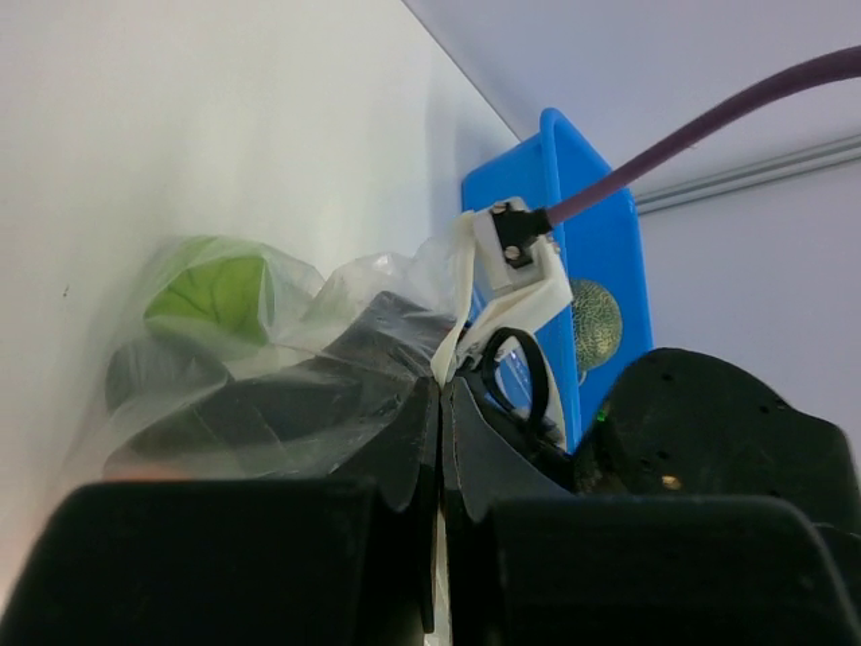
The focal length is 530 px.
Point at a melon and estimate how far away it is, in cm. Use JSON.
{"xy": [596, 322], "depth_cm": 58.7}
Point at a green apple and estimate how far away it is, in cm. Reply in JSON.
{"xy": [202, 290], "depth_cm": 29.7}
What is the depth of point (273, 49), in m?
0.407
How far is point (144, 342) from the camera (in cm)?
29.0
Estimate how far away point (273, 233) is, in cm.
38.0
